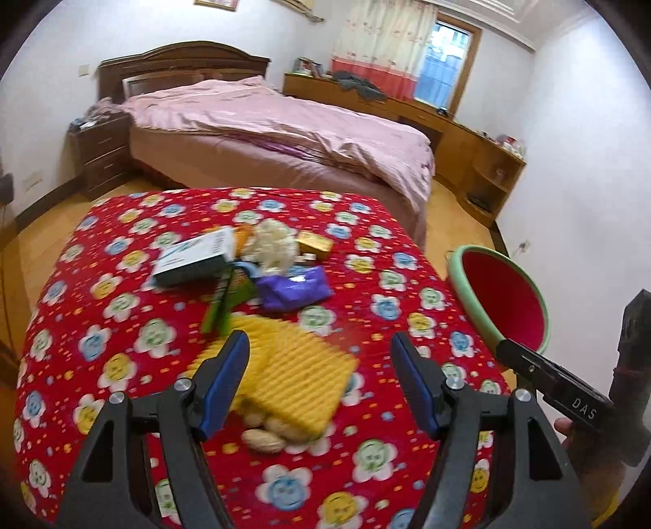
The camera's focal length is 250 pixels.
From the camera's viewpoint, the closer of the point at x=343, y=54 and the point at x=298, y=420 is the point at x=298, y=420.
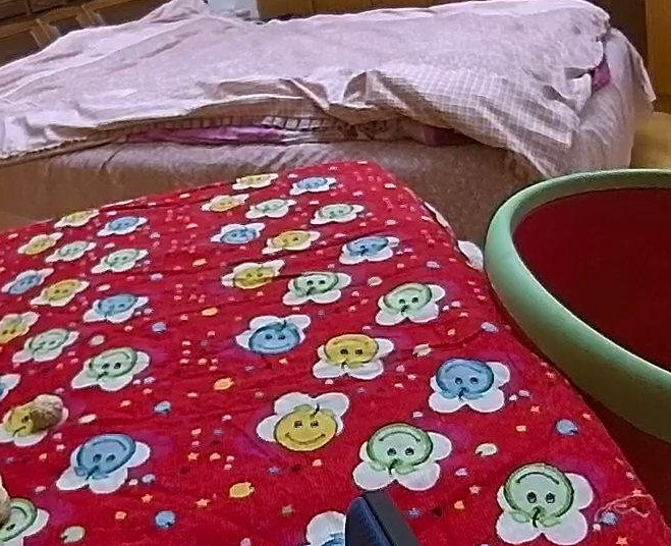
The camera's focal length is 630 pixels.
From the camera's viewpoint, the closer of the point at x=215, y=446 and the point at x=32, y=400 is the point at x=215, y=446.
